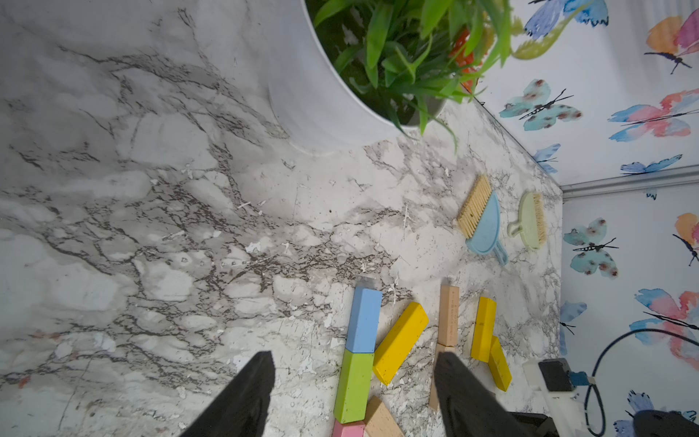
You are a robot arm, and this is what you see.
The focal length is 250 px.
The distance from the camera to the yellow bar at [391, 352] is 27.7 centimeters.
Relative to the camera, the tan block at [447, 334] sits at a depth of 34.0 centimeters.
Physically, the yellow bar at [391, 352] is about 9.3 centimeters in length.
